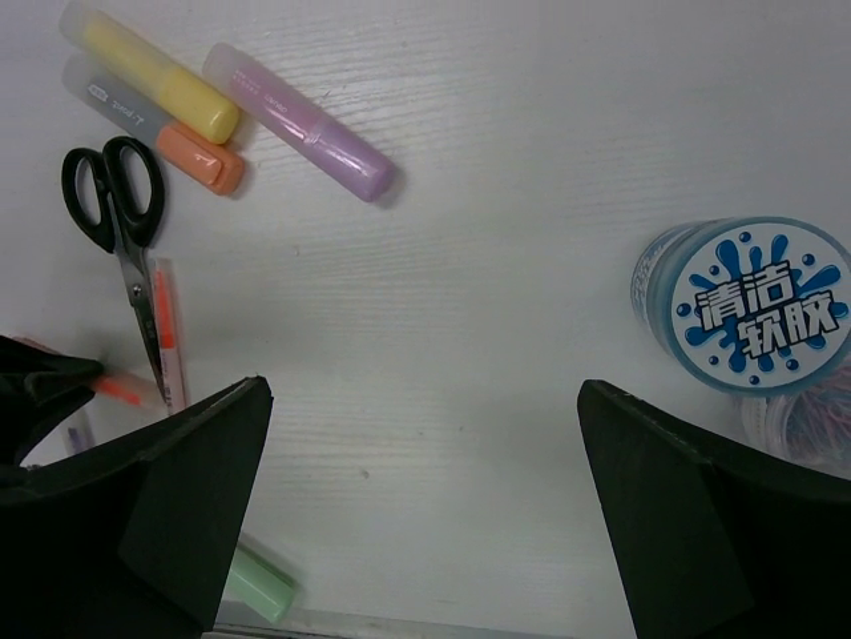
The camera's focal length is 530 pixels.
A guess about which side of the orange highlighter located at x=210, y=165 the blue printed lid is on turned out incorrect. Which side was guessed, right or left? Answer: left
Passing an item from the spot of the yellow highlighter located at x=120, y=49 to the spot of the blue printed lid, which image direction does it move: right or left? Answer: right
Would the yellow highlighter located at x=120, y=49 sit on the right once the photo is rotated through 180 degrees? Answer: yes
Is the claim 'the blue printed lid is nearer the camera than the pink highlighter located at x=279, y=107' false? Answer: no
